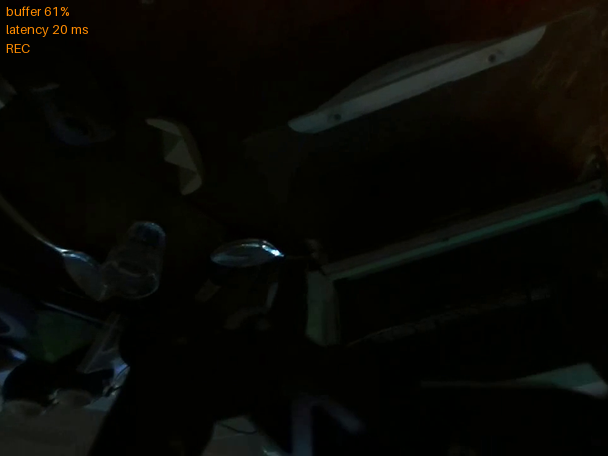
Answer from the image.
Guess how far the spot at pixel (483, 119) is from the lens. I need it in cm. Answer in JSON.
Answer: {"estimate_cm": 39.2}
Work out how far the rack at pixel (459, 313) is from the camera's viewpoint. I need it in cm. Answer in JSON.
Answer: {"estimate_cm": 38.7}
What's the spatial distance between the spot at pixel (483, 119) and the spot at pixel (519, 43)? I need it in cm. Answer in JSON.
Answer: {"estimate_cm": 8.8}
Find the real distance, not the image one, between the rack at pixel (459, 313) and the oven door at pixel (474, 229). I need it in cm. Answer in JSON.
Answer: {"estimate_cm": 8.8}
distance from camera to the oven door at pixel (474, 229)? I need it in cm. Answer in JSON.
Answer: {"estimate_cm": 42.9}
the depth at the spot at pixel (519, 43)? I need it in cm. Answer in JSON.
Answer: {"estimate_cm": 31.0}
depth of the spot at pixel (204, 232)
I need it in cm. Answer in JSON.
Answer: {"estimate_cm": 47.7}
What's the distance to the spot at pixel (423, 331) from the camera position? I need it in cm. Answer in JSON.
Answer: {"estimate_cm": 38.9}
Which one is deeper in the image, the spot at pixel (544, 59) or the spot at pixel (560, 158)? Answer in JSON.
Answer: {"estimate": "spot at pixel (560, 158)"}
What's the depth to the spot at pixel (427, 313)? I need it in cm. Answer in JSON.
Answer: {"estimate_cm": 40.1}
